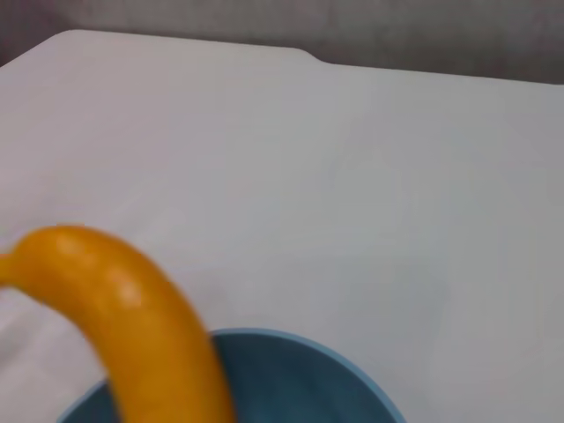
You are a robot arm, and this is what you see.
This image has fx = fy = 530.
nearest to cam (the spot at pixel x=161, y=170|the spot at pixel x=122, y=87) - the spot at pixel x=161, y=170
the spot at pixel x=323, y=100 distance to camera - 50 cm
measured depth of the spot at pixel x=489, y=220 - 35 cm
relative depth the spot at pixel x=368, y=114 wrt the spot at pixel x=531, y=316 - 19 cm
